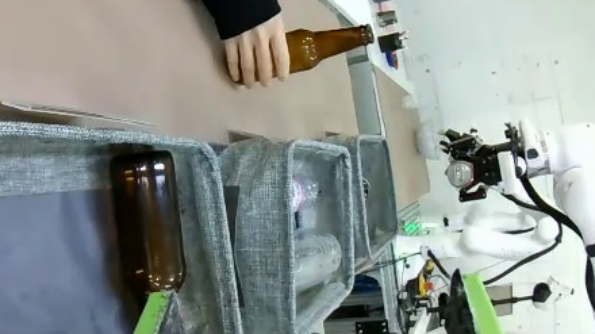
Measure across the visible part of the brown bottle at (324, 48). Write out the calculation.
Physical size ~ 9.9 cm
Endpoints: (289, 51), (366, 45)
Size in the image = sqrt((366 - 289)**2 + (51 - 45)**2) = 77 px
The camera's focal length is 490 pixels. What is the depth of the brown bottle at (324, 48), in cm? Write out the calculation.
Distance = focal length * physical size / size in the image = 490 * 9.9 / 77 = 63.0 cm
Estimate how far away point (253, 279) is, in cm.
50.1
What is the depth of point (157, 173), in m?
0.405
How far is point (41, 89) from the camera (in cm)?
37.5
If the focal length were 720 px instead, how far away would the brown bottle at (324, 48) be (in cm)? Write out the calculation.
Distance = focal length * physical size / size in the image = 720 * 9.9 / 77 = 92.6 cm
